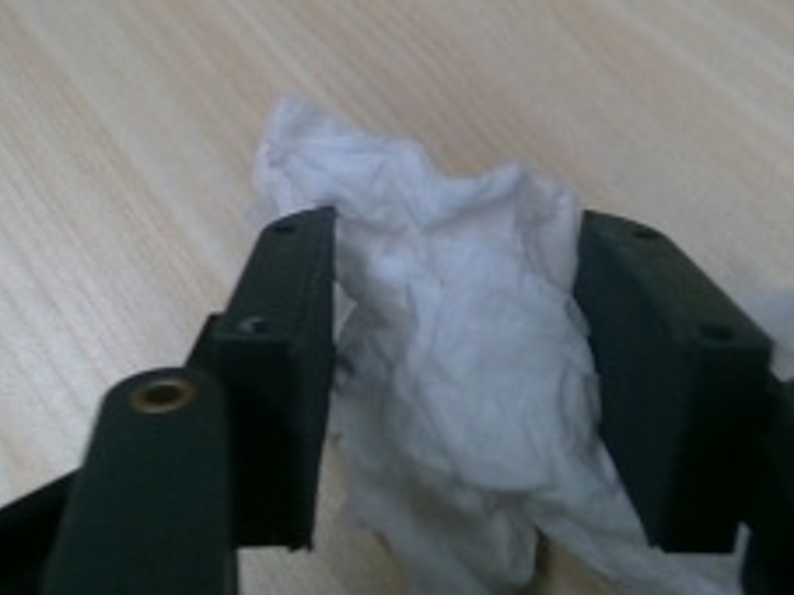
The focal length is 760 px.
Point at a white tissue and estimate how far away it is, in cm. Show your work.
Pixel: (466, 383)
Endpoints: (339, 442), (581, 333)
Apparent size = √((581 − 339)² + (442 − 333)²) = 265 px
True size ≈ 3.0 cm
Depth = focal length × true size ÷ apparent size = 760 × 3.0 ÷ 265 = 8.6 cm
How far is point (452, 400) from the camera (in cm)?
7.9
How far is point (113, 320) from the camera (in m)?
0.119
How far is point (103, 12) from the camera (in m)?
0.144
